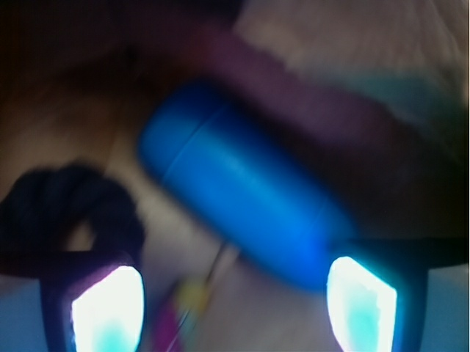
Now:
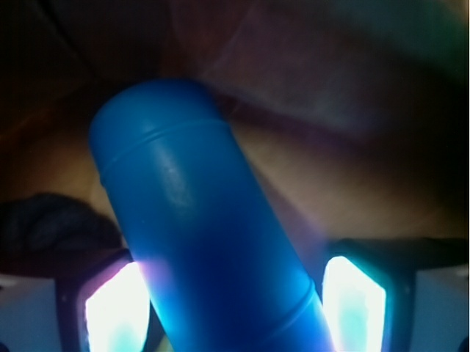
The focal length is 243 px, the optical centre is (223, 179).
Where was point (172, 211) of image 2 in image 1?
moved
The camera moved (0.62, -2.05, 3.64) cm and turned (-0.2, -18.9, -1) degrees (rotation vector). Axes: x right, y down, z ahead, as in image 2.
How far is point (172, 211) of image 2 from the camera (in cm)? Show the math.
In image 1: it moved, so can't triangulate
Depth by eye: about 7.2 cm
